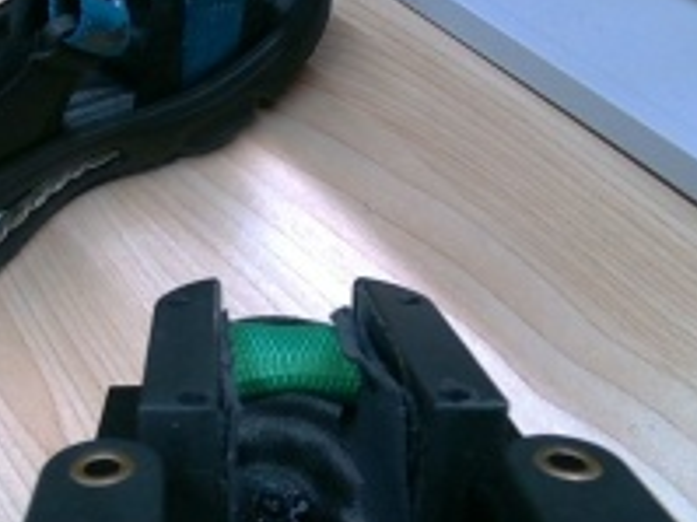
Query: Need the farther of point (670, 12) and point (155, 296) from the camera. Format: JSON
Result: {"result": "point (670, 12)"}
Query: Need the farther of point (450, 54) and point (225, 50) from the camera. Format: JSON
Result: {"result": "point (450, 54)"}
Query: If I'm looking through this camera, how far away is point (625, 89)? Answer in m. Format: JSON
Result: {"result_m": 0.255}
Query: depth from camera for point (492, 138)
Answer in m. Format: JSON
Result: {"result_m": 0.254}
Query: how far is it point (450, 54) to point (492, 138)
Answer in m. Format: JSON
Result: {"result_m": 0.039}
